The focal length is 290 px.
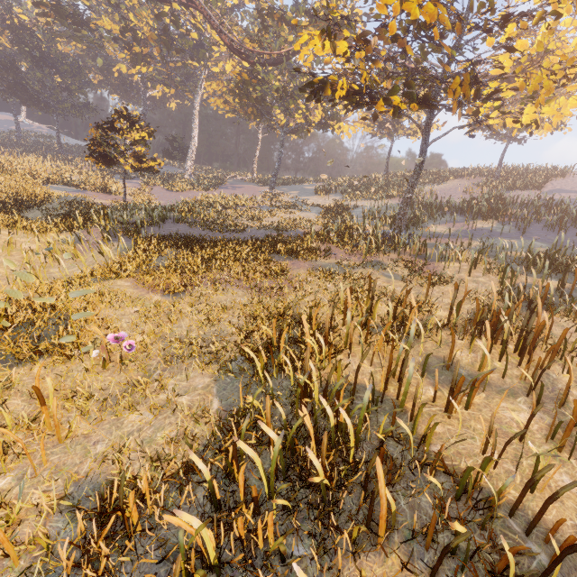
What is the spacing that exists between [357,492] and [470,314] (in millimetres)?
7016

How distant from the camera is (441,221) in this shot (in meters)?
20.1

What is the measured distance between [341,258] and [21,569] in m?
12.4

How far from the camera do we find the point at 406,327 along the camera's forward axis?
7.72m

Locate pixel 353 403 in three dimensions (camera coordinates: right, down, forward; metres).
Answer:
(1.24, 2.19, 5.49)

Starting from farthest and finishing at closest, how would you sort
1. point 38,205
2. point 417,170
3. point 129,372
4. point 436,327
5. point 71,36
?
point 71,36
point 38,205
point 417,170
point 436,327
point 129,372

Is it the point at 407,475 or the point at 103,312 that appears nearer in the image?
the point at 407,475

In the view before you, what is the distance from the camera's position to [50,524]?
12.3 feet

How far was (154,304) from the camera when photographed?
9.37m

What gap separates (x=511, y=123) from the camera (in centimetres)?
1213

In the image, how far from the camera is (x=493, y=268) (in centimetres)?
1167

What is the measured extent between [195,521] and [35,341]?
6439 millimetres

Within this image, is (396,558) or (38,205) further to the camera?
(38,205)

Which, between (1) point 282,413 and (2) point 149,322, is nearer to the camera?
(1) point 282,413

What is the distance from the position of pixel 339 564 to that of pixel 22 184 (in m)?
31.7

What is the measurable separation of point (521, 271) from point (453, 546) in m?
12.2

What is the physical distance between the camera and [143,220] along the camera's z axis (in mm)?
17906

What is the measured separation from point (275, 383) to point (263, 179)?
45901mm

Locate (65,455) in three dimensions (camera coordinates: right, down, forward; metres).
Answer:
(-3.59, 2.69, 4.64)

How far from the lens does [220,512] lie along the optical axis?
3760 mm

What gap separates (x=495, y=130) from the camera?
2898 centimetres

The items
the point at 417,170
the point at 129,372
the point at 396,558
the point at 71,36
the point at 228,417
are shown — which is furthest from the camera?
the point at 71,36

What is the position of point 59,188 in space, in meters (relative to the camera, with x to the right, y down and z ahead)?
(-21.05, -9.18, 26.58)
